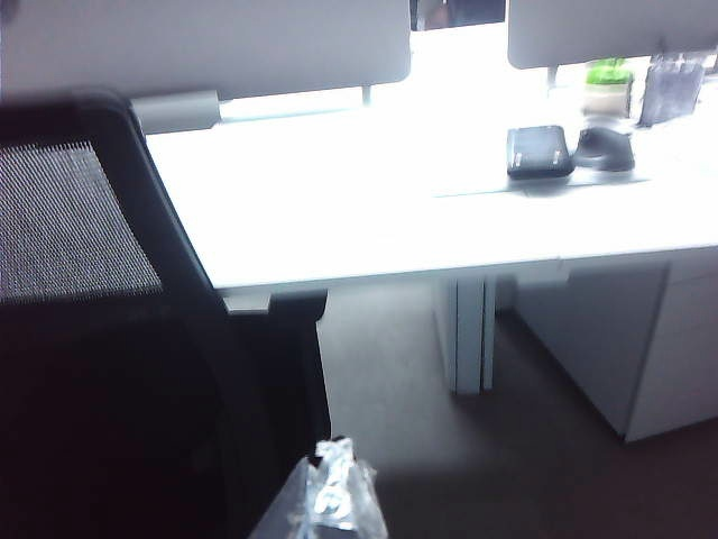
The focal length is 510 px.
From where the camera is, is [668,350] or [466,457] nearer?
[668,350]

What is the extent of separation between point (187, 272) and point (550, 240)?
386mm

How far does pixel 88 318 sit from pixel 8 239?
11.3 cm

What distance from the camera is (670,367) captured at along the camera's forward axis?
41.97 inches

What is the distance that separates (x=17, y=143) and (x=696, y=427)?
141.6 cm

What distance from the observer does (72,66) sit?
43.21 inches

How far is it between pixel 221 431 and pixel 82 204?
32.3 centimetres

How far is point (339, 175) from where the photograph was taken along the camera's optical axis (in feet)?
2.564

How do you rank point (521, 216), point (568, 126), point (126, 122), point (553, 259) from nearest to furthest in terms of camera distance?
1. point (126, 122)
2. point (553, 259)
3. point (521, 216)
4. point (568, 126)

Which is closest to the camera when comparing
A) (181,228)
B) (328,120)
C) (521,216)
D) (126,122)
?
(126,122)

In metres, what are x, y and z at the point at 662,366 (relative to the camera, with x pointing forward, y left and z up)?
(1.059, -0.613, -0.204)

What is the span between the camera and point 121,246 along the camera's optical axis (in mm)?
470

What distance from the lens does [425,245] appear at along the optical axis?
1.922ft

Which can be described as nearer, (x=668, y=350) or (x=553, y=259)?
(x=553, y=259)

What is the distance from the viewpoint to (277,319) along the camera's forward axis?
66.5 centimetres

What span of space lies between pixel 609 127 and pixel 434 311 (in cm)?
101.9

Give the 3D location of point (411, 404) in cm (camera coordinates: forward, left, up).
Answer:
(136.1, -12.2, -36.5)

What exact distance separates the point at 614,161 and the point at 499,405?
2.711 feet

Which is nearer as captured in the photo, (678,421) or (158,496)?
(158,496)

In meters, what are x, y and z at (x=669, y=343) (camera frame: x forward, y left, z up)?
(1.023, -0.606, -0.150)

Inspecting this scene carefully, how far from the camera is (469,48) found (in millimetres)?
1465

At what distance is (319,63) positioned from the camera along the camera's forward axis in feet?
3.607

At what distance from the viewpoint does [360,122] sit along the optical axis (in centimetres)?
99.8
